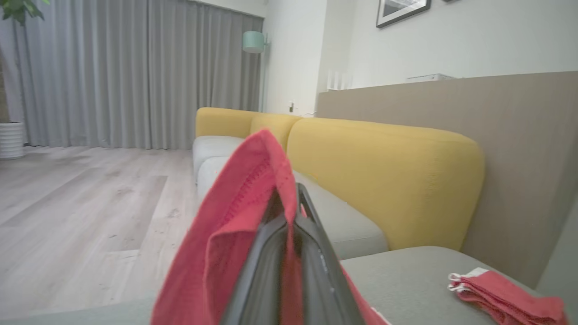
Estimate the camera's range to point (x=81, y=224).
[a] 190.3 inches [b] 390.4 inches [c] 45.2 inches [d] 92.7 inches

c

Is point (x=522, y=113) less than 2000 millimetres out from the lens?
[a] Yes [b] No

a

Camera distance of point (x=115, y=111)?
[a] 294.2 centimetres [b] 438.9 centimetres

a

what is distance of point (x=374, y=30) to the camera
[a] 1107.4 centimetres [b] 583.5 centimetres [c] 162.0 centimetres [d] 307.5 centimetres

c

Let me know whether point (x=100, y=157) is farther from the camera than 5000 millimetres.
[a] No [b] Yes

a

